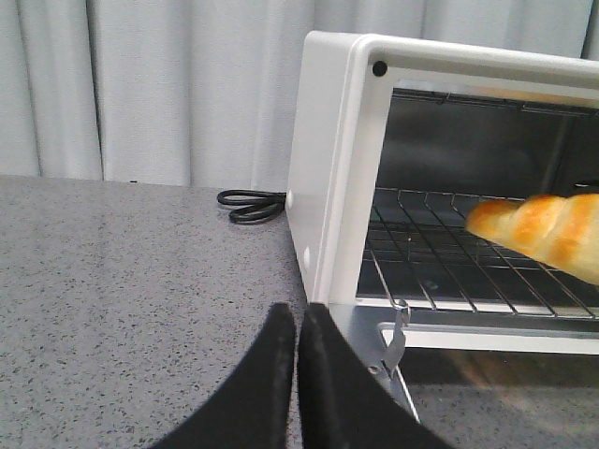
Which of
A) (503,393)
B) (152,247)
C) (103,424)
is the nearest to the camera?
(103,424)

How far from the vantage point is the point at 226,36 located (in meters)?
0.55

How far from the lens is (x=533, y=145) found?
48.8 centimetres

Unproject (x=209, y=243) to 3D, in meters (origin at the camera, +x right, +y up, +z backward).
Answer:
(-0.089, -0.037, -0.452)

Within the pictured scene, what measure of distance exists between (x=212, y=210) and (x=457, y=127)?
281 millimetres

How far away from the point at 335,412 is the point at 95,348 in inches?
10.73

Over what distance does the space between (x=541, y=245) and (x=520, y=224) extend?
0.057 ft

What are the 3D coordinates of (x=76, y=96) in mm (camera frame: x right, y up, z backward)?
(-258, 126, -537)

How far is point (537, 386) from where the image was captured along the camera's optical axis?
0.30 metres

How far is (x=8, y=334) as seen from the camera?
30.1 centimetres

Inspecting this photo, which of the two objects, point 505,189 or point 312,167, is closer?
point 312,167

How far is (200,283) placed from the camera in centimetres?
38.1

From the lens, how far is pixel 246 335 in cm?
32.3

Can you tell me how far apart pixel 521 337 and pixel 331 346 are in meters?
0.24

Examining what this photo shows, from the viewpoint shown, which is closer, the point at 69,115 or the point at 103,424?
the point at 103,424

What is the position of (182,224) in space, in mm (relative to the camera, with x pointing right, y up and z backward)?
(-124, -19, -487)

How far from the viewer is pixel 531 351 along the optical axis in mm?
273

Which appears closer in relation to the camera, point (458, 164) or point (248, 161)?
point (458, 164)

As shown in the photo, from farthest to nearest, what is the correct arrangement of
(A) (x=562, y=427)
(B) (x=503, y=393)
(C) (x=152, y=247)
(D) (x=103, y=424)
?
(C) (x=152, y=247) → (B) (x=503, y=393) → (A) (x=562, y=427) → (D) (x=103, y=424)

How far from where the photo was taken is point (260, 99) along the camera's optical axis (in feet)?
1.88

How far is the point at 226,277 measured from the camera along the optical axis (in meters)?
0.39

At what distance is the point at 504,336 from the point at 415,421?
9.56 inches

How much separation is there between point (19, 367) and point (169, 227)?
216 mm
